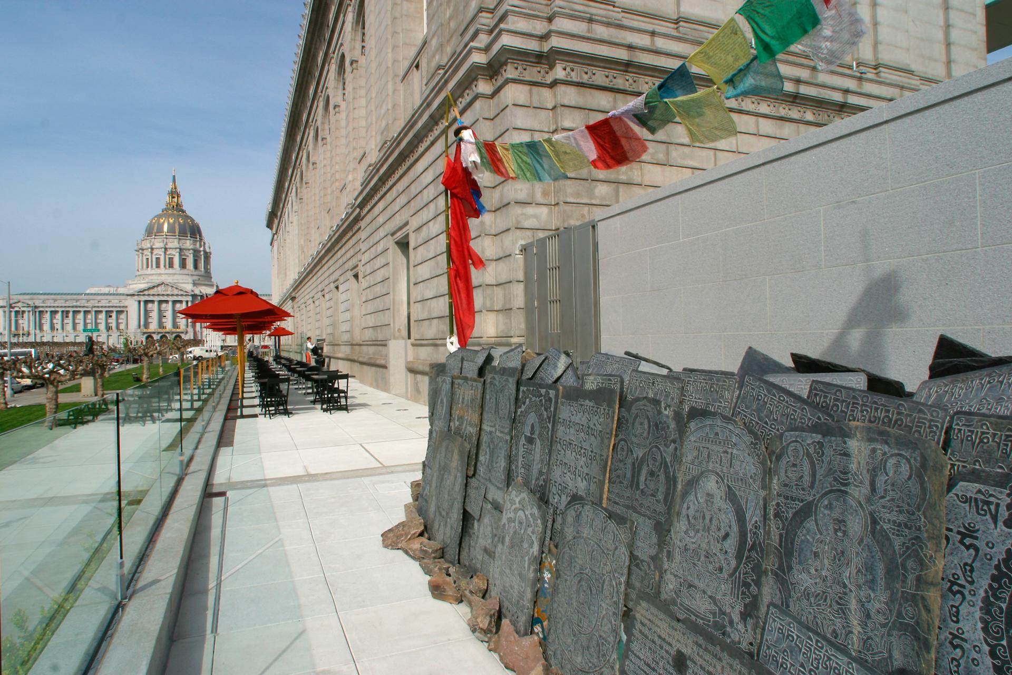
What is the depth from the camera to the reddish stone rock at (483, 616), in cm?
361.7
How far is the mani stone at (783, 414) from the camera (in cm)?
236.9
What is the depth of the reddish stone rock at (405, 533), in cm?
520.3
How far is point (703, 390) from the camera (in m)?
2.832
